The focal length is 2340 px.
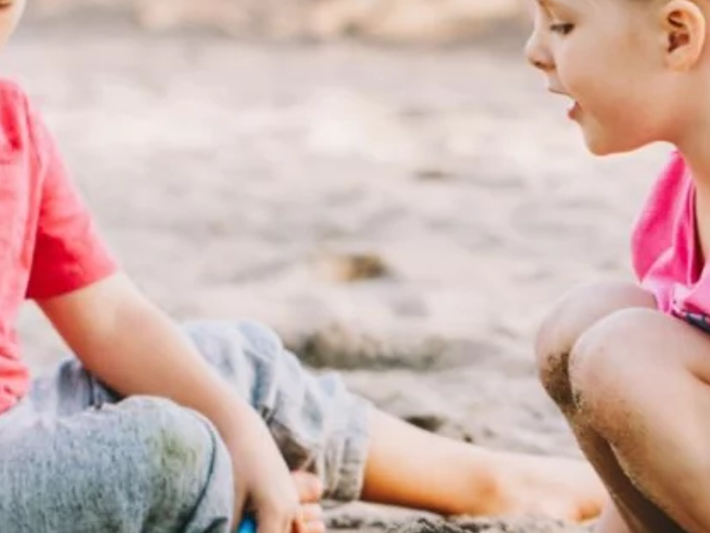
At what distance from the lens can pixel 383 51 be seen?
6.14 metres

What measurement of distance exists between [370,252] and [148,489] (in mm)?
1596

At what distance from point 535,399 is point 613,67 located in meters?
1.15

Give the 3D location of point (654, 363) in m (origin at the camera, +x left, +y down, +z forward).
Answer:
(-0.26, 0.08, 2.04)

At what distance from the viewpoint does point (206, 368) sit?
2551 millimetres

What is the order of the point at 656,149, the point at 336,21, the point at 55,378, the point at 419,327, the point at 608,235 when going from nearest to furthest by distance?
1. the point at 55,378
2. the point at 419,327
3. the point at 608,235
4. the point at 656,149
5. the point at 336,21

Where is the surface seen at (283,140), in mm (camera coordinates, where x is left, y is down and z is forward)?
(150, -265, 4897)

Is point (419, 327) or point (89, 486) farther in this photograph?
point (419, 327)

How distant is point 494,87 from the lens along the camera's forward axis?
5639 millimetres

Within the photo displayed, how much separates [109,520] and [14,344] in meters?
0.28

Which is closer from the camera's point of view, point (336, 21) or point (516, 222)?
point (516, 222)

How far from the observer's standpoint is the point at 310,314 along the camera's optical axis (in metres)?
3.49

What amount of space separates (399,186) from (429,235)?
43cm

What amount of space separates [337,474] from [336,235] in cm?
139

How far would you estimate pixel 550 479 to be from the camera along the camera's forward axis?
2735 mm

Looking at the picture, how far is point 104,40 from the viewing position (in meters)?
6.20

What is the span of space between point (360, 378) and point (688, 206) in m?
1.08

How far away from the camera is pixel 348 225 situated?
13.5ft

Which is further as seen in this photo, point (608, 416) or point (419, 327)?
point (419, 327)

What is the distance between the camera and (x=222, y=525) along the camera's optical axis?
2373 millimetres

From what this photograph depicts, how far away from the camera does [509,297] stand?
3.66 meters

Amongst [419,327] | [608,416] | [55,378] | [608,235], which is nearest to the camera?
[608,416]

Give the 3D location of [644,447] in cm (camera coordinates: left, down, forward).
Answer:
(-25, 16, 206)
